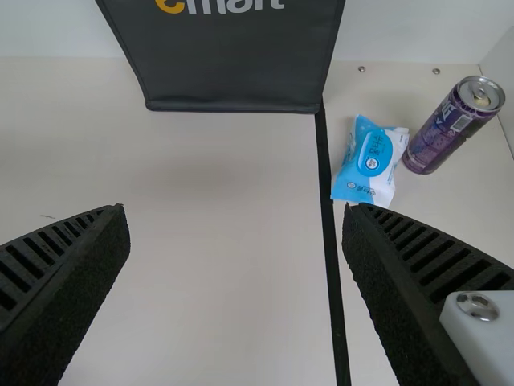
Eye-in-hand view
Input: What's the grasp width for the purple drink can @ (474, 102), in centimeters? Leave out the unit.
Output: 5.3
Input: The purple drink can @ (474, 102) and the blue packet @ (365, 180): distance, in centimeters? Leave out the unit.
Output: 15.4
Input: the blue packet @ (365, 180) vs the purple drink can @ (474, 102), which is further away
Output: blue packet
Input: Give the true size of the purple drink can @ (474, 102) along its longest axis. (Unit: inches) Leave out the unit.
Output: 6.2
